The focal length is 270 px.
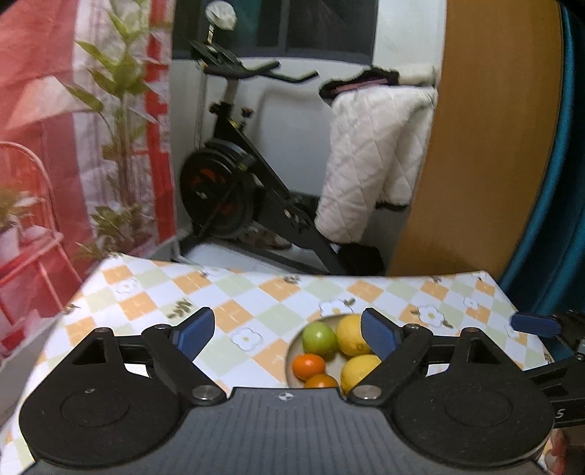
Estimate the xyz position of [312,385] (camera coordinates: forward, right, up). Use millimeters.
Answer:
(280, 29, -156)

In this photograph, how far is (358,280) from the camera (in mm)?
518

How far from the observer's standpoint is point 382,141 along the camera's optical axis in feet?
2.23

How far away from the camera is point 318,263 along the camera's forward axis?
135.8 cm

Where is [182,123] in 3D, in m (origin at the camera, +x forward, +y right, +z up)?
(1.297, -0.564, 0.674)

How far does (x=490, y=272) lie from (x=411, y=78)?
621mm

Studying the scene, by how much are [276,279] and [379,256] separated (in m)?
0.94

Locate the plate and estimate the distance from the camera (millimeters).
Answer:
(293, 351), 342 millimeters

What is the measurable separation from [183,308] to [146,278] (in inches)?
4.49

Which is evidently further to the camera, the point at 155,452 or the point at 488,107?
the point at 488,107

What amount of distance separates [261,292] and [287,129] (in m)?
1.04

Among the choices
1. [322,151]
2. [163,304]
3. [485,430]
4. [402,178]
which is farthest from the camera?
[322,151]

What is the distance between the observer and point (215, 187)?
48.42 inches

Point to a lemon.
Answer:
[351,334]

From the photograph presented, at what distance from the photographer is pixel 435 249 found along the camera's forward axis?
2.081 ft

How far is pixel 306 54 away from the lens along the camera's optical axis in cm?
116.0

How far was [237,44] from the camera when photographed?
1.26 meters

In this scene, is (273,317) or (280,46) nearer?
(273,317)

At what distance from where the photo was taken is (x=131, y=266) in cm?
48.5
